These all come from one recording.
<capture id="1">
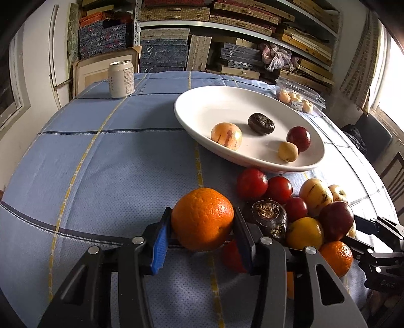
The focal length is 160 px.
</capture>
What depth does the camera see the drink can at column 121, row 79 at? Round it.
27 centimetres
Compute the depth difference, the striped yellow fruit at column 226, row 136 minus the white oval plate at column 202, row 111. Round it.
-9 centimetres
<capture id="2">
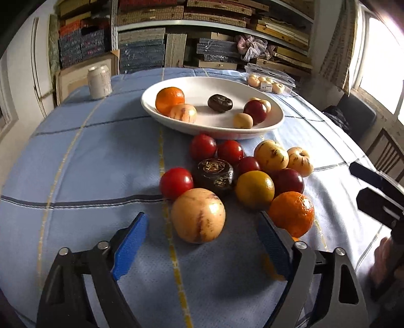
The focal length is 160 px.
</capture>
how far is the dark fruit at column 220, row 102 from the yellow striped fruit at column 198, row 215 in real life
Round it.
21 centimetres
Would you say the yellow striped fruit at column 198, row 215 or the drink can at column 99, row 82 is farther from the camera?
the drink can
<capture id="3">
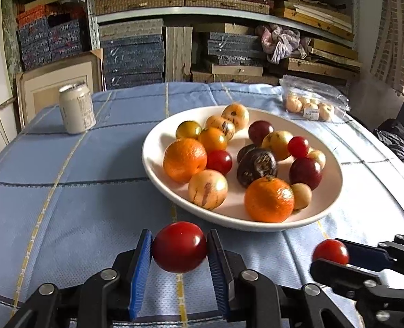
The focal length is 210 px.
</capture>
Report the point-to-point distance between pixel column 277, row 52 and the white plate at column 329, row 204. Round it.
124 centimetres
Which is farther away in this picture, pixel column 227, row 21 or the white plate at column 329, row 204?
pixel column 227, row 21
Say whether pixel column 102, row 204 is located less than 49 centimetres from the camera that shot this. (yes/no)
yes
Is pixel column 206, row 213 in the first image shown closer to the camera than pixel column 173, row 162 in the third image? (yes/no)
yes
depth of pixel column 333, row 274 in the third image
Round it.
10 centimetres
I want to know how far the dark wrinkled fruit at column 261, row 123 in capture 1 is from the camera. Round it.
22 centimetres
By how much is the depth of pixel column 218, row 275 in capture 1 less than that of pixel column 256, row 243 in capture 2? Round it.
2 centimetres
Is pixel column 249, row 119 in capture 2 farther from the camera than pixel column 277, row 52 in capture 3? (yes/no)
no
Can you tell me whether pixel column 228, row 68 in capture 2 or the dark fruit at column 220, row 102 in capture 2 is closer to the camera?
the dark fruit at column 220, row 102 in capture 2
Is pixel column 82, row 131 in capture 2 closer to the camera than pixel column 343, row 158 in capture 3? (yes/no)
yes
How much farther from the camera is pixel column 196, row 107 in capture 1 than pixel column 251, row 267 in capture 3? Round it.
9 centimetres
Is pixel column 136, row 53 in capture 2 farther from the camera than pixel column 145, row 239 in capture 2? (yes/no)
yes
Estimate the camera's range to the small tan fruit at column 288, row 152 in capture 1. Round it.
18 centimetres
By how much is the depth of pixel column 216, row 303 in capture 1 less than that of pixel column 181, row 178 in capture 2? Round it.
5 centimetres
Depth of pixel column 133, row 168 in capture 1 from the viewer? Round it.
17 centimetres
